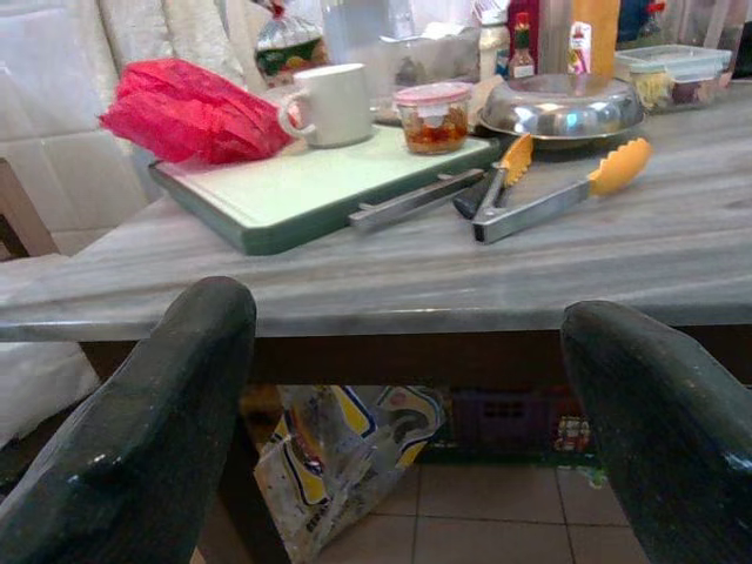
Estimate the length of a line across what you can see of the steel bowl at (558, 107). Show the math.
Actual size ~ 15.8 cm
Edges: (486, 105), (643, 110)
Apparent size = sqrt((643 - 486)**2 + (110 - 105)**2) = 157 px
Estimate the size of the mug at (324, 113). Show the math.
Actual size ~ 8.5 cm
Edges: (318, 68), (329, 146)
Apparent size = sqrt((329 - 318)**2 + (146 - 68)**2) = 79 px
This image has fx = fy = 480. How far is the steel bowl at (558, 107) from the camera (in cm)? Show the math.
Distance from the camera = focal length * actual size / apparent size = 480 * 15.8 / 157 = 48.3 cm
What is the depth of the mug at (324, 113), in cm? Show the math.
Distance from the camera = focal length * actual size / apparent size = 480 * 8.5 / 79 = 51.6 cm
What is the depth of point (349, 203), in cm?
39.6
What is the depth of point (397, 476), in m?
0.865
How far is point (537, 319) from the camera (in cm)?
26.5
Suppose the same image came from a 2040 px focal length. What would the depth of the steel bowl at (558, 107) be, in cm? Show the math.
Distance from the camera = focal length * actual size / apparent size = 2040 * 15.8 / 157 = 205.3 cm
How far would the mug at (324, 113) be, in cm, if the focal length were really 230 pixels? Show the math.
Distance from the camera = focal length * actual size / apparent size = 230 * 8.5 / 79 = 24.7 cm
